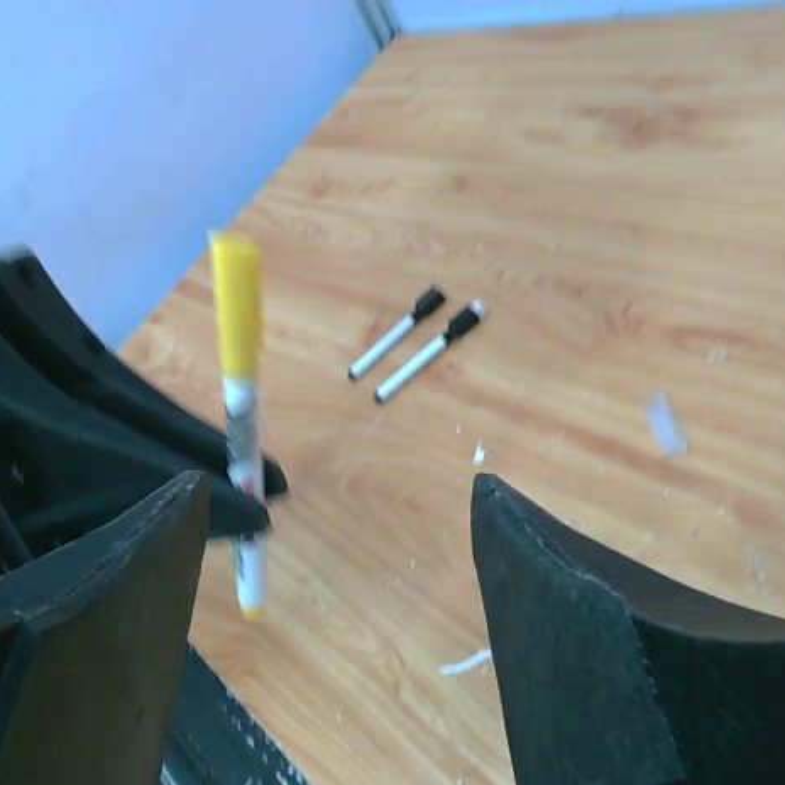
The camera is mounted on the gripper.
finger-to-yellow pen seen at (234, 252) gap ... 6.6 cm
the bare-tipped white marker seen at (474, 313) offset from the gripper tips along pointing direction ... 30.0 cm
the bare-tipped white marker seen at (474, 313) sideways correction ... right 10.7 cm
